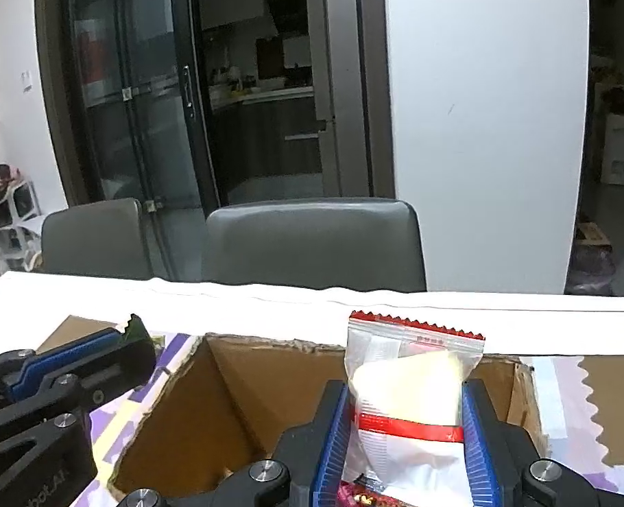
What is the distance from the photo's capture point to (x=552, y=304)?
51.0cm

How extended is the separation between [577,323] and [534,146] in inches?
33.06

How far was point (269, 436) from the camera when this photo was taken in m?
0.353

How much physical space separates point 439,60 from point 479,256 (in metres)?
0.658

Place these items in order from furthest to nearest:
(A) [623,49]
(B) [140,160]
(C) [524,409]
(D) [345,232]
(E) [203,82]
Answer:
1. (A) [623,49]
2. (B) [140,160]
3. (E) [203,82]
4. (D) [345,232]
5. (C) [524,409]

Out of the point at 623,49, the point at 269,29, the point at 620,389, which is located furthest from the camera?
the point at 269,29

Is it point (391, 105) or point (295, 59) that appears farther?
point (295, 59)

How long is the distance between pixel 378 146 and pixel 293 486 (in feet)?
4.200

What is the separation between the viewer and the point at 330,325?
0.560 meters

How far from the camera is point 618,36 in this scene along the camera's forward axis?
2.516 meters

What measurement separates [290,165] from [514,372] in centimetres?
341.4

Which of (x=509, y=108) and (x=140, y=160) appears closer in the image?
(x=509, y=108)

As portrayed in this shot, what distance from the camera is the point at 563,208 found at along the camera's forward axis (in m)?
1.169

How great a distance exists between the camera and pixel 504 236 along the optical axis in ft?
4.201

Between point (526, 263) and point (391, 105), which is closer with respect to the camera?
point (391, 105)

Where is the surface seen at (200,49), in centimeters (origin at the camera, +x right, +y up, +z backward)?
(-46.0, 77.2, -145.6)

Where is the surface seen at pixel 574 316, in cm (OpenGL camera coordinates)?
(34.5, -8.3, -47.9)

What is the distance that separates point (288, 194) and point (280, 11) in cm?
163.7

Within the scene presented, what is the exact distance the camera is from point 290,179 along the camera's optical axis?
349.4 cm

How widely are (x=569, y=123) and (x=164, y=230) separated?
1692mm

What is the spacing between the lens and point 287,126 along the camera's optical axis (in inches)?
134.04

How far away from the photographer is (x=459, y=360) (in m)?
0.125

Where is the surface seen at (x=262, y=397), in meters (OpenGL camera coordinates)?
(-0.042, -0.114, -0.326)
